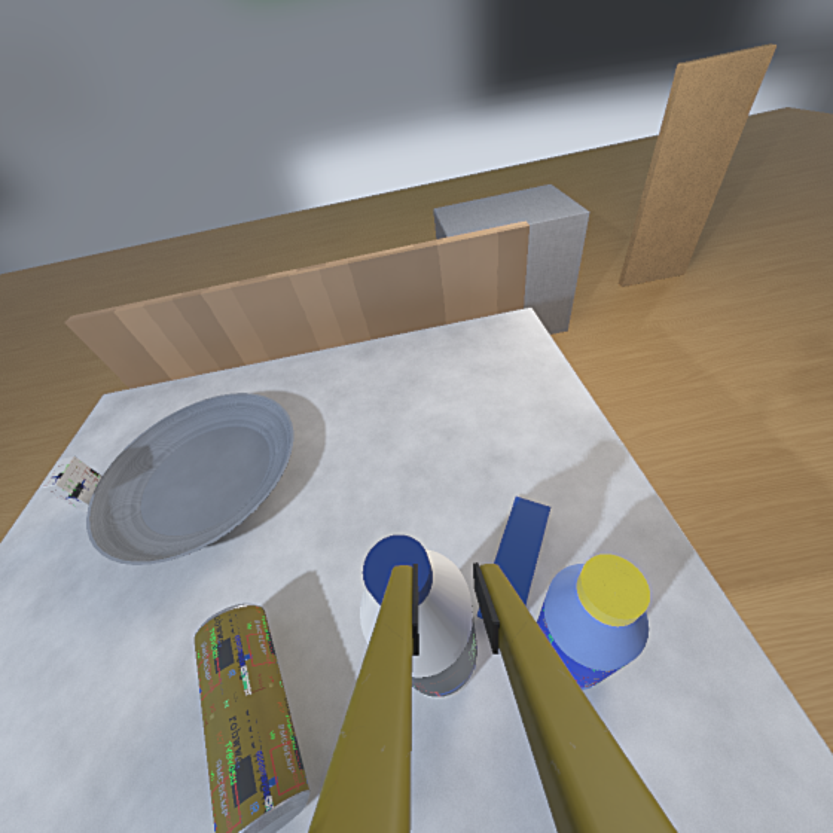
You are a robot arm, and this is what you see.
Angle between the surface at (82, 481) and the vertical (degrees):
0
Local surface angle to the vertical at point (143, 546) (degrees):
61
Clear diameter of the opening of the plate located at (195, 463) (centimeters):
23
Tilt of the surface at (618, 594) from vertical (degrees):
90
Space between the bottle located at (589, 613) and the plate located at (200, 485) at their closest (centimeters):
28
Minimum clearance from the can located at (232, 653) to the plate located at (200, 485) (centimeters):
8
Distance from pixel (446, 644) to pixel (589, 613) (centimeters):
7
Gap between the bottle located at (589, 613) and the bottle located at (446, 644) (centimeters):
4
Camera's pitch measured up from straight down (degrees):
44
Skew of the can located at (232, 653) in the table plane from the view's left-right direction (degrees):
60
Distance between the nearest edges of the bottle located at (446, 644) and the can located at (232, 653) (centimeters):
8
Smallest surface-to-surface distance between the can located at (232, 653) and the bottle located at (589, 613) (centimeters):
17
